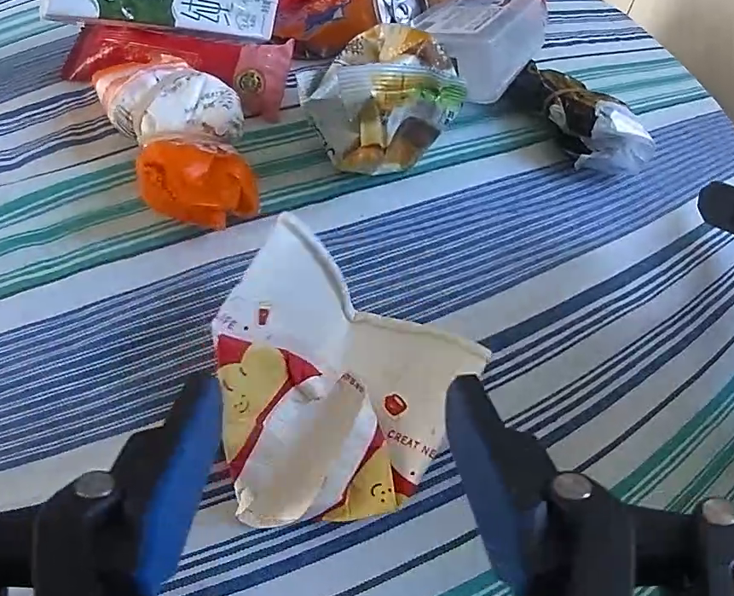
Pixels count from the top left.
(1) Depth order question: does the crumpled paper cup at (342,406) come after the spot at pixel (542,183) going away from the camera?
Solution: no
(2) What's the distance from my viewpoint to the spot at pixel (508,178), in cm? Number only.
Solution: 23.6
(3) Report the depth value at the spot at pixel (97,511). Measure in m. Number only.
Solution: 0.068
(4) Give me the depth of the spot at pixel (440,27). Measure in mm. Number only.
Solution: 232
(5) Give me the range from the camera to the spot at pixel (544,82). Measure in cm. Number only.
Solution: 24.7
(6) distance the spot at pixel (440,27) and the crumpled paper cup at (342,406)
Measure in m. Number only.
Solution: 0.189
